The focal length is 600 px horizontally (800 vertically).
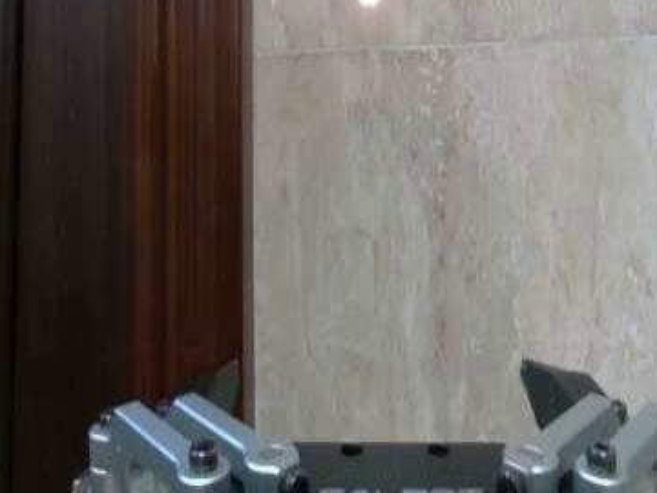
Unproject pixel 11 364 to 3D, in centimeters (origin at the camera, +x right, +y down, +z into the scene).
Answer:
(-21.2, 5.8, 40.7)

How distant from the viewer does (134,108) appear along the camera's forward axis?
0.915 feet

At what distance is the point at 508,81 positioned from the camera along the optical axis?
0.27 meters

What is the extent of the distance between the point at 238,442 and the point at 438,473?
4.6 centimetres

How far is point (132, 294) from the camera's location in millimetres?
277

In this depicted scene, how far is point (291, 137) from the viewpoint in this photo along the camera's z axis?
0.925 feet

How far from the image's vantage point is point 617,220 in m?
0.26

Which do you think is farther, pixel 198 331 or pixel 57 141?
pixel 57 141

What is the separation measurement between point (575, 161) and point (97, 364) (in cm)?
30.9

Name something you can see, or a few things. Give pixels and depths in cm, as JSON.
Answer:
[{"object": "beige tiled wall", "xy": [546, 154], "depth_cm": 26.7}]

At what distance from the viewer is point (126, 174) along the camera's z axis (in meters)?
0.28

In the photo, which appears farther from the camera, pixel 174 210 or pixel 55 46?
pixel 55 46

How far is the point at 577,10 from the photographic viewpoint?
0.26 meters

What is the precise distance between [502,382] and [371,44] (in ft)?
0.44

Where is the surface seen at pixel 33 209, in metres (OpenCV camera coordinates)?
(-0.198, -0.020, 0.402)

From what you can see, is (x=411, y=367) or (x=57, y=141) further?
(x=57, y=141)

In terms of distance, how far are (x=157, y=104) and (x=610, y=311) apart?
0.22m

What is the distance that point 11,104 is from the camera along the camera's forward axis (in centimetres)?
40.3
